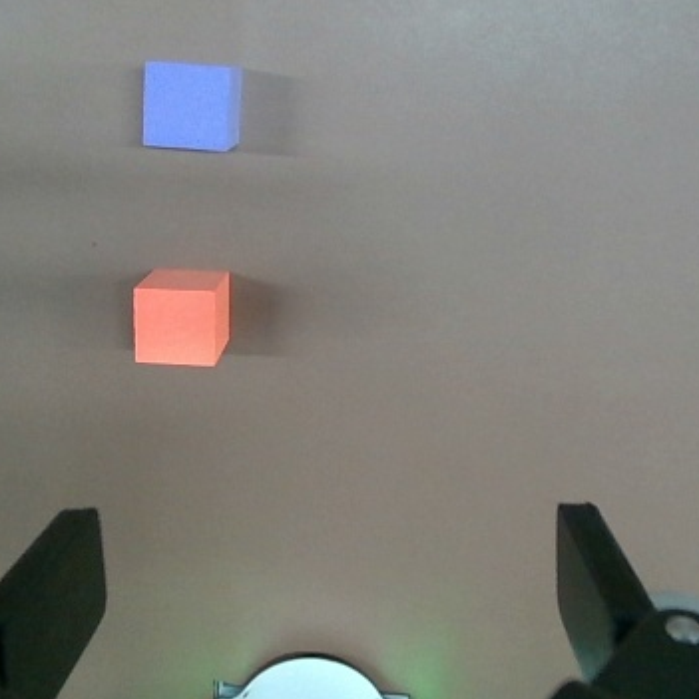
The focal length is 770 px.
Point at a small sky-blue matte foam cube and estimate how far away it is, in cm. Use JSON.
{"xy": [188, 96], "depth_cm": 54.3}
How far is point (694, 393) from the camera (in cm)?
66.0
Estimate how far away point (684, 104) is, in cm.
60.5
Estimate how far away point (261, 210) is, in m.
0.623
